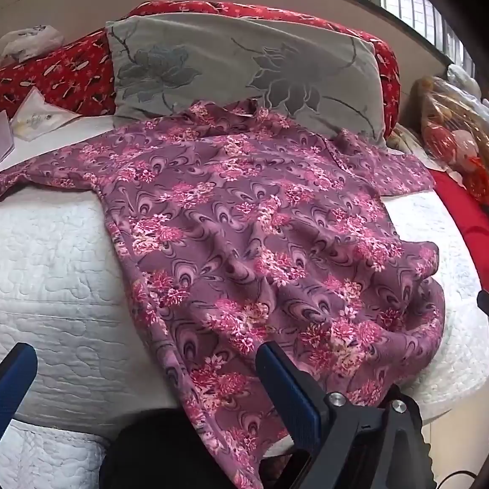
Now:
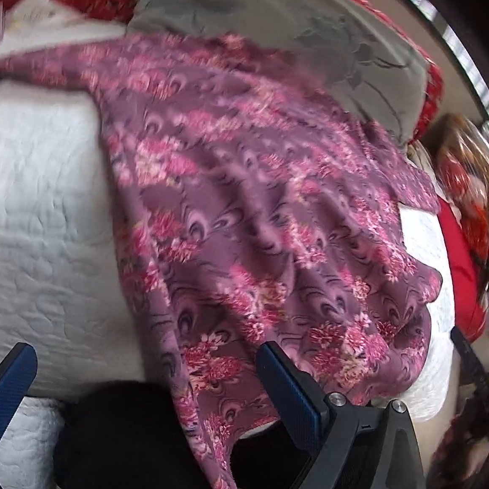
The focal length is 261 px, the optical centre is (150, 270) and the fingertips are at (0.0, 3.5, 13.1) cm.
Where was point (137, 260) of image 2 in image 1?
[139, 306]
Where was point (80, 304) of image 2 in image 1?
[108, 349]
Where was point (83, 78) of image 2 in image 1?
[85, 178]
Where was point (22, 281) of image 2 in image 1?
[65, 338]
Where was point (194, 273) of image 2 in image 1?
[188, 311]
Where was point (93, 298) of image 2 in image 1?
[117, 343]
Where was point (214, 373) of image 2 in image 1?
[224, 389]
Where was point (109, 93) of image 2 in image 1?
[107, 187]
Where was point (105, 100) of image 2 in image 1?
[104, 194]
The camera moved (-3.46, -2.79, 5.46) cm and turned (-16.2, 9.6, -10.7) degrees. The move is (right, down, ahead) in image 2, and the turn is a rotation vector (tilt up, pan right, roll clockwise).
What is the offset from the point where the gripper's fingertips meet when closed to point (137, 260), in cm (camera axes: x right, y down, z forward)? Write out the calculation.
Match in image 1: (139, 306)
Lens distortion: small
Without the rotation = (139, 306) rotated by (16.2, -9.6, 10.7) degrees = (95, 225)
Disparity in x = 95 - 137 = -42 px
Pixels from centre = 95 - 150 = -55 px
Depth = (focal length · move right - pixels from centre · move ahead) / disparity = (261 · (-3.46) - (-55) · 5.46) / (-42) = (-903.06 - (-300.3)) / (-42) = -602.76 / (-42) = 14.4 cm
Right of the camera = (x - centre x) · depth / focal length = (137 - 150) · 14.4 / 261 = -0.7 cm
Down from the camera = (y - centre y) · depth / focal length = (260 - 270) · 14.4 / 261 = -0.6 cm
Offset = (right, down, depth) - fingertips = (-0.7, -0.6, 14.4) - (0.0, 3.5, 13.1) = (-0.7, -4.1, 1.3) cm
If I closed now, would that point be between the fingertips? no
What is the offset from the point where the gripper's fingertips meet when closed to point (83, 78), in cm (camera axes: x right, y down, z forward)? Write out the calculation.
Match in image 1: (85, 178)
Lens distortion: too large to triangulate
Depth ≈ 21.1 cm
Right of the camera ≈ -7.0 cm
Down from the camera ≈ -20.1 cm
Offset = (right, down, depth) - fingertips = (-7.0, -20.1, 21.1) - (0.0, 3.5, 13.1) = (-7.0, -23.6, 8.0) cm
If I closed now, would that point be between the fingertips? no
